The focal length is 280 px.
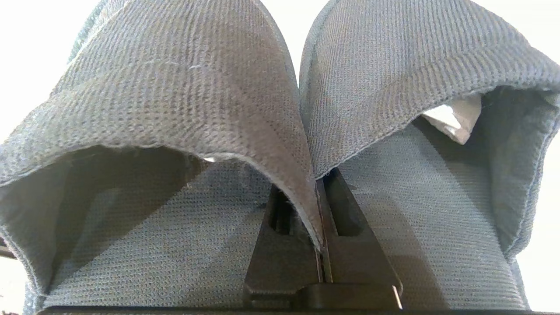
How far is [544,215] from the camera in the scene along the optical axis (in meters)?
0.419

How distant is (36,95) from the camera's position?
20.73 inches

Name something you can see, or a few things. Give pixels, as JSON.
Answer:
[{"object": "slippers", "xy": [197, 109]}]

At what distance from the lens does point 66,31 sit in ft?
1.628
